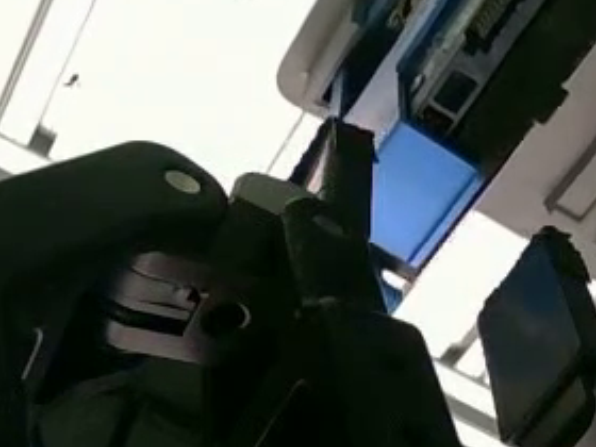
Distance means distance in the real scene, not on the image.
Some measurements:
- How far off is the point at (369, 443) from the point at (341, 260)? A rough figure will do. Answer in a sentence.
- The distance from the point at (341, 260) to the point at (369, 443) is 4 centimetres.
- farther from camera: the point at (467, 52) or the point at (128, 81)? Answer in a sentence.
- Of the point at (467, 52) and the point at (128, 81), the one with the larger depth is the point at (128, 81).
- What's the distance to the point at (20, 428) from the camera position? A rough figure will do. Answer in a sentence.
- Measured from the camera, the point at (20, 428) is 7 centimetres away.
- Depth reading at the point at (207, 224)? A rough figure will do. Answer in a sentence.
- The point at (207, 224) lies at roughly 11 centimetres from the camera.
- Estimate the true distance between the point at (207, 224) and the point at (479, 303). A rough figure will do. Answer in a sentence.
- A straight line from the point at (207, 224) to the point at (479, 303) would be 28 centimetres long.
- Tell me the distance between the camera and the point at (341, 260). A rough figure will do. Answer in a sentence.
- Relative to the camera, the point at (341, 260) sits at a depth of 11 centimetres.
